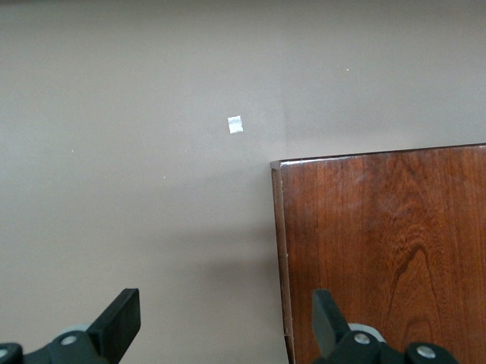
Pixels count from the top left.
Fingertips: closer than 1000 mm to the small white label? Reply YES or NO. YES
